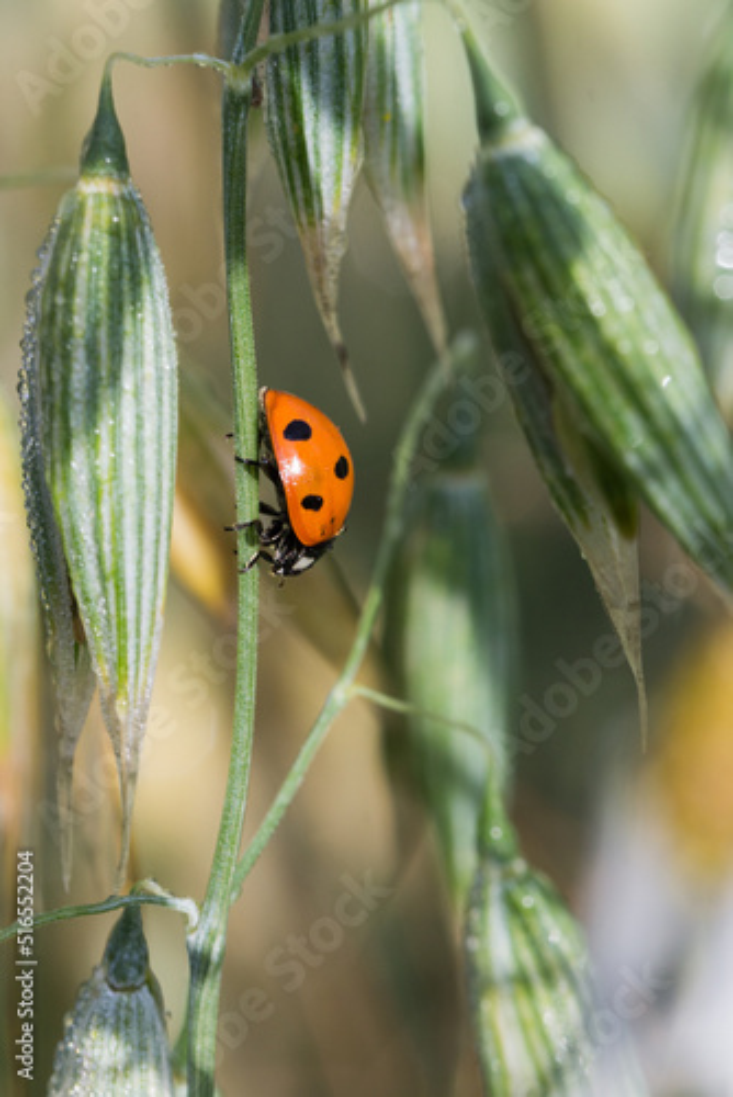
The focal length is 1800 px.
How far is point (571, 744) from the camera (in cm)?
8.9
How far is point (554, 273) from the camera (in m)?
0.06
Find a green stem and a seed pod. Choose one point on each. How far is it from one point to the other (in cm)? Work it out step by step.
Green stem: pixel (369, 604), depth ≈ 7.1 cm
Seed pod: pixel (102, 442), depth ≈ 5.7 cm
Gap in the image plane ≈ 1.0 cm
Depth gap = 7.1 − 5.7 = 1.4 cm
Straight-line distance = √(gap in the image plane² + depth gap²) = √(1.0² + 1.4²) = 1.7 cm
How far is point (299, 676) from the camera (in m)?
0.09
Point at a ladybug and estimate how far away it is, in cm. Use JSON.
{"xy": [299, 483], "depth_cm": 6.6}
